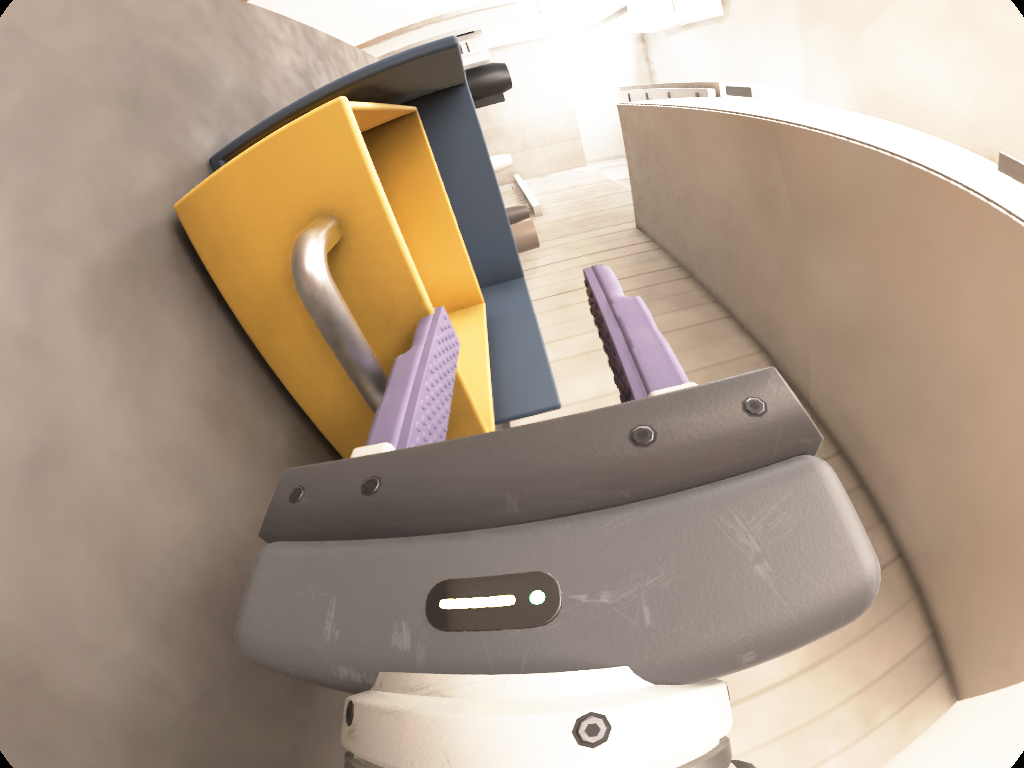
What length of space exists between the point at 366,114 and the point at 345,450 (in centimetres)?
16.8

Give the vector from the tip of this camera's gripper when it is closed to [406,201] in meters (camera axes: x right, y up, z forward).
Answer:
(-0.086, 0.114, 0.120)

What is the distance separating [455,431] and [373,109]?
15.6 cm

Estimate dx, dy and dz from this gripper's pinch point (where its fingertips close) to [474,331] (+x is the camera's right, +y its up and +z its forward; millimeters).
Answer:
(-33, 12, 157)

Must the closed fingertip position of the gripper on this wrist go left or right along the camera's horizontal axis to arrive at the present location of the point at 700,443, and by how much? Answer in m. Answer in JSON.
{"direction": "right", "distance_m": 0.027}

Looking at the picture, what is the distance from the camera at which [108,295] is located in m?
0.071

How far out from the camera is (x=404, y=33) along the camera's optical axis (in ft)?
3.778

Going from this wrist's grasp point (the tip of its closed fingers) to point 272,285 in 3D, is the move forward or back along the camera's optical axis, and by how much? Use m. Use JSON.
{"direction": "back", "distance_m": 0.024}

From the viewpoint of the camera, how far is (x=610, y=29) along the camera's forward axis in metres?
1.649

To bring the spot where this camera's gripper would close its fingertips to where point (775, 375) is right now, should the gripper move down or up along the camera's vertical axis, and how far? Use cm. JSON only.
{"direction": "down", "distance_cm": 2.9}

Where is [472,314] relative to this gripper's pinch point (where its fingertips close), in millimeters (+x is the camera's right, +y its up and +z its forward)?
(-37, 30, 179)

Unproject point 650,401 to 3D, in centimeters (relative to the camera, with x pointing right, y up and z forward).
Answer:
(2.4, -0.3, 6.4)

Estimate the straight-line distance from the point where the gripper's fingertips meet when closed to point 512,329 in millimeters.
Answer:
173

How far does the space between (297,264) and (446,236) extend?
0.217 m

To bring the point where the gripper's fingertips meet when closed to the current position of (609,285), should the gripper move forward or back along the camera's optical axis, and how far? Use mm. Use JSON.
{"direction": "back", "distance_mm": 27}

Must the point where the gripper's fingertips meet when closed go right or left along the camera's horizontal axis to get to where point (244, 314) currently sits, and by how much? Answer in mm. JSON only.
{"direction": "left", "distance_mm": 115}

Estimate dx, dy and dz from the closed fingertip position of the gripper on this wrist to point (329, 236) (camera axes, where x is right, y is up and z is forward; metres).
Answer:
(-0.061, 0.016, -0.044)

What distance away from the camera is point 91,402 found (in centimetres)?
6.2

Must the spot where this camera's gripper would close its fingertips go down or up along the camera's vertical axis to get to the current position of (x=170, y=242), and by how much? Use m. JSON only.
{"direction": "up", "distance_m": 0.025}

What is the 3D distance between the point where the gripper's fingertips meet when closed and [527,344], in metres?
0.151
